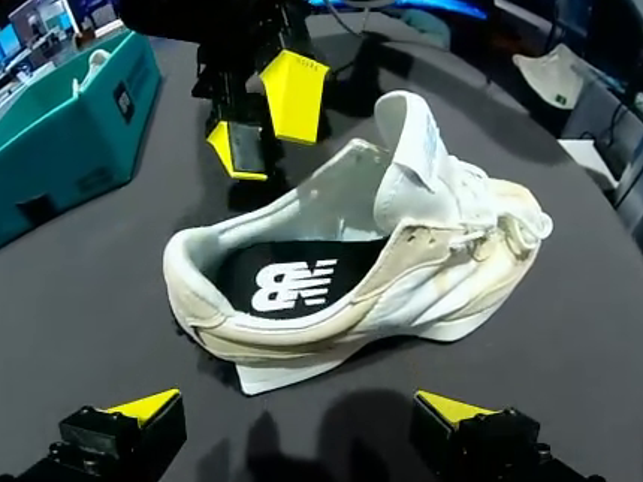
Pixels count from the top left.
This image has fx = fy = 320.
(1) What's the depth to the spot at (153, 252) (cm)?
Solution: The depth is 27.9 cm.
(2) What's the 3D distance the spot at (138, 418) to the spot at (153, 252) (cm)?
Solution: I'd say 24.4 cm.
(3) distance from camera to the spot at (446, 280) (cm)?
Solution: Roughly 17.4 cm from the viewpoint.
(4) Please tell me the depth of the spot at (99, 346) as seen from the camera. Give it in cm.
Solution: 22.2 cm from the camera.
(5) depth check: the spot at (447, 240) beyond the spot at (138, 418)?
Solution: yes
